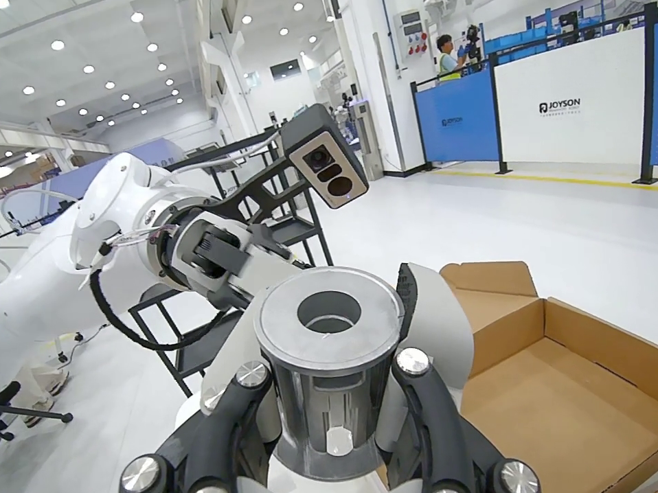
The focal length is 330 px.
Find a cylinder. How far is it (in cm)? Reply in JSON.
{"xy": [332, 386], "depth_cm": 9.2}
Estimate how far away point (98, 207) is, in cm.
26.6
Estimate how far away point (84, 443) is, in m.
1.720
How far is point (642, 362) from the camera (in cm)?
35.0
